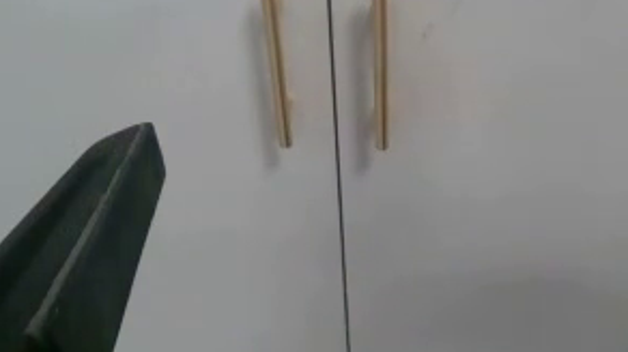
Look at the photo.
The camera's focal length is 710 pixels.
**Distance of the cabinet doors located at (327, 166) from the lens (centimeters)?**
Approximately 63.4cm.

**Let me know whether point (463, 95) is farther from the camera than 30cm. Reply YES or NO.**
YES

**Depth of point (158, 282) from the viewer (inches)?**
About 29.7in.

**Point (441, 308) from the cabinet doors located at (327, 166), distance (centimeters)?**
It comes to 22.3cm.

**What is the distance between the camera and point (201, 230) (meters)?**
About 0.701m.

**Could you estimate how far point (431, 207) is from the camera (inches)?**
About 25.7in from the camera.

